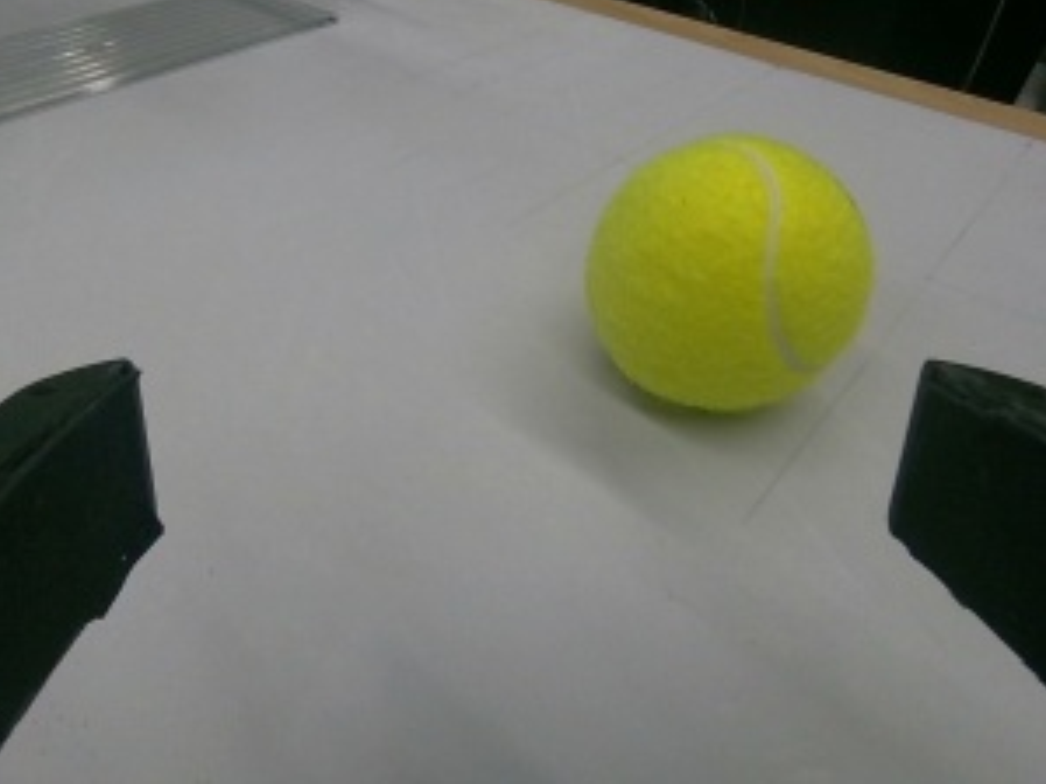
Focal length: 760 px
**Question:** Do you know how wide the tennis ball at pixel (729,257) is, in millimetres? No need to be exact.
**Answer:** About 63 millimetres

